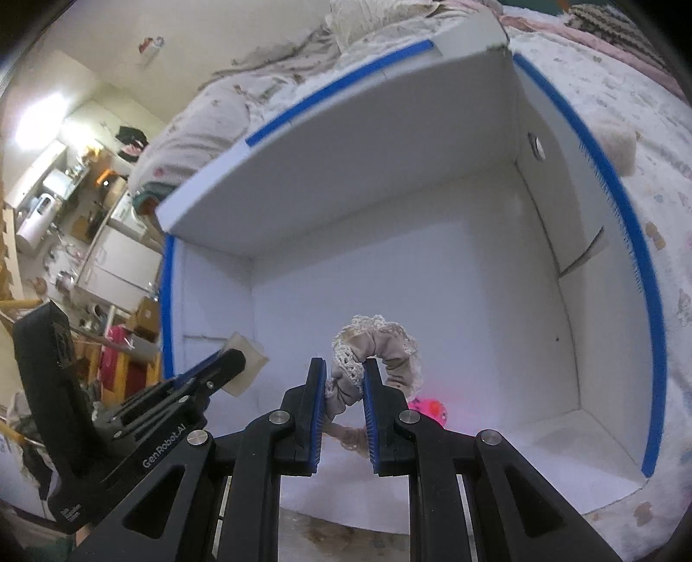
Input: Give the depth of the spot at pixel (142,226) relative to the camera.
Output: 211.3 centimetres
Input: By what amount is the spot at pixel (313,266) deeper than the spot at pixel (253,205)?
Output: 5.4 centimetres
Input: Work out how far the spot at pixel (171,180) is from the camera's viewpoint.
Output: 44.2 centimetres
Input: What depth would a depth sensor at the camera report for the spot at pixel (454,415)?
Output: 18.1 centimetres
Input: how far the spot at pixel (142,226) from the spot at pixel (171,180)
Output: 246.6 centimetres
